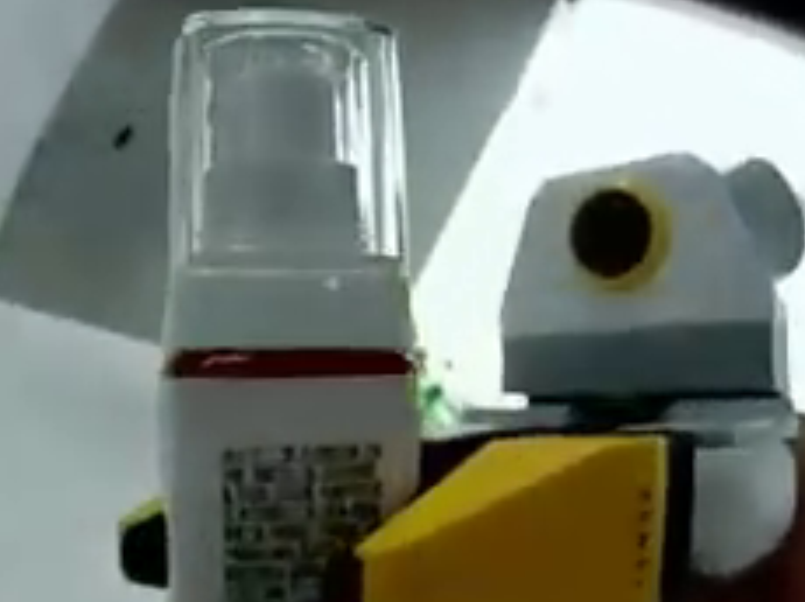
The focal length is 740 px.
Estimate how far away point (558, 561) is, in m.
0.077
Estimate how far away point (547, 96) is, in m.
2.539
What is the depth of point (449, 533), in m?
0.072
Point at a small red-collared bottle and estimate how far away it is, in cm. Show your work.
Pixel: (288, 372)
Endpoints: (166, 486), (411, 486)
Apparent size = 411 - 166 = 245 px
True size ≈ 2.7 cm
Distance from the camera = focal length * true size / apparent size = 740 * 2.7 / 245 = 8.2 cm
